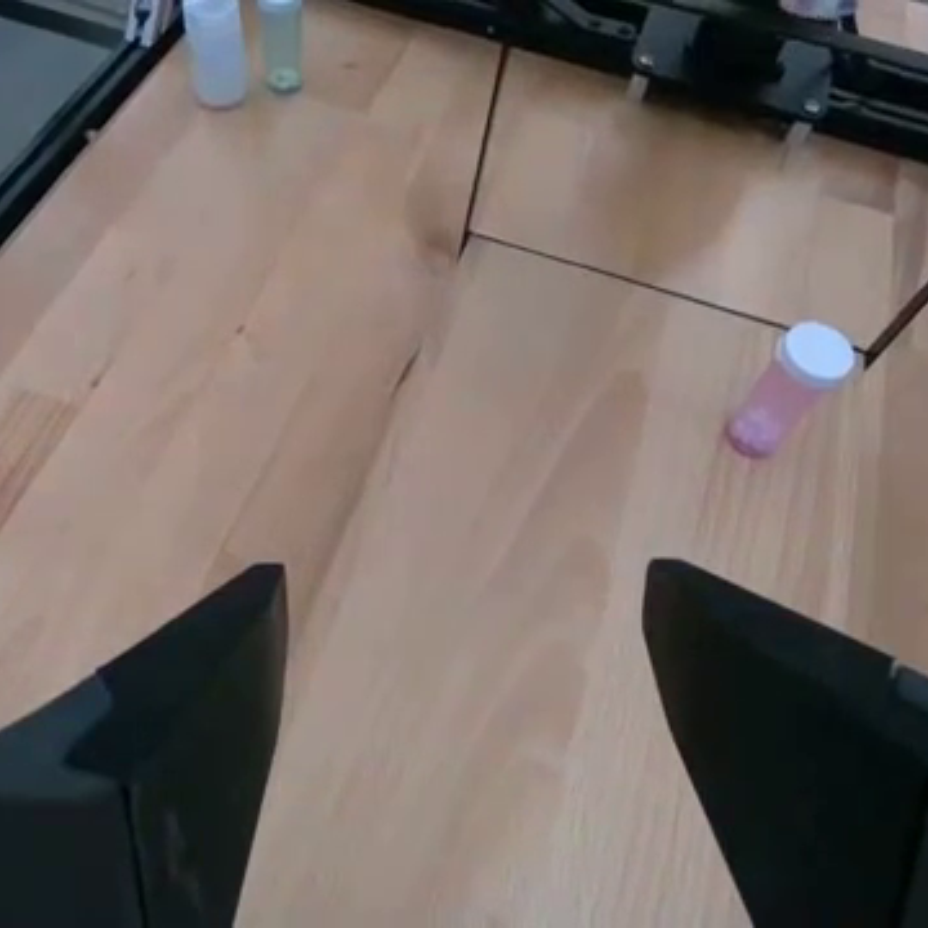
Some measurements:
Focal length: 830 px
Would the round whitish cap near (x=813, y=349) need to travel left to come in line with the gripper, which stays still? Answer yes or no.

Yes.

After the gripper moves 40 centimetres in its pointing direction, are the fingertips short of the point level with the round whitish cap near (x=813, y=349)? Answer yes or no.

No.

